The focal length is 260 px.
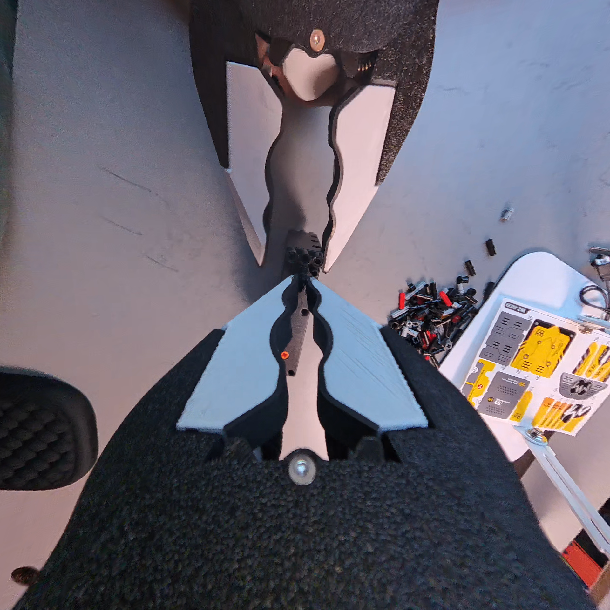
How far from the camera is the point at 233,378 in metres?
0.08

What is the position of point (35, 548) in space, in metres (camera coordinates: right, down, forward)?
(-0.322, 0.290, 0.305)

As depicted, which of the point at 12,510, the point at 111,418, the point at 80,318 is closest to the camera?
the point at 80,318

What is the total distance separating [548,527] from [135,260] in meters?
0.62

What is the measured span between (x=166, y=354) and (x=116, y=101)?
0.692 ft

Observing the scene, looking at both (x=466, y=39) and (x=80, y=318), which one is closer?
(x=466, y=39)

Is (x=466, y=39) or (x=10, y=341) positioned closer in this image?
(x=466, y=39)

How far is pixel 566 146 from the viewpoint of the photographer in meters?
0.23

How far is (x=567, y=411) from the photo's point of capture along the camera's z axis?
0.30m

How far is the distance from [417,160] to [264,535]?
26.2 cm

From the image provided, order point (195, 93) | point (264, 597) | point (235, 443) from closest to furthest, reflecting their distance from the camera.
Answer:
1. point (264, 597)
2. point (235, 443)
3. point (195, 93)

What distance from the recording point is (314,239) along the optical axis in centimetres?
18.8

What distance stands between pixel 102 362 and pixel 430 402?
29.4cm

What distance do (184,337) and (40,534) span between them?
0.31 m

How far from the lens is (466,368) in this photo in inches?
10.93

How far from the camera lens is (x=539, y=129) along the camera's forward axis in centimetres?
22.1

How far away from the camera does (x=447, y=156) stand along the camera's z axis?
22.1cm

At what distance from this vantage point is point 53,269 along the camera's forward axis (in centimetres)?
22.3

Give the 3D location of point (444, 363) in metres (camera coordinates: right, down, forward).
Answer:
(0.150, 0.063, 0.274)

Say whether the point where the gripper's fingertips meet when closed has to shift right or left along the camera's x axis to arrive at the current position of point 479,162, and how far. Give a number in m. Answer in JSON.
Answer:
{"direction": "right", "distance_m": 0.153}

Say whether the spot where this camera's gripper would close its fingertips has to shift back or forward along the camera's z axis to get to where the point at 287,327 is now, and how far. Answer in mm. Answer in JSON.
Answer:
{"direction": "back", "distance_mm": 49}

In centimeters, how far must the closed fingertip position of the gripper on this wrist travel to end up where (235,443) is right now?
10.5

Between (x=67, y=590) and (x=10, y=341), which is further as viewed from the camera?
(x=10, y=341)

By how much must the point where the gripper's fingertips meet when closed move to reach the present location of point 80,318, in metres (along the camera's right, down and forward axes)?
(-0.207, 0.027, 0.083)

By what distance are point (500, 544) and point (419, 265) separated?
231 millimetres

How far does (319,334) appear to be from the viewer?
0.349 ft

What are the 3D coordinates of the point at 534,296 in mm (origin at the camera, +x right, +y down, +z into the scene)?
(233, -9, 259)
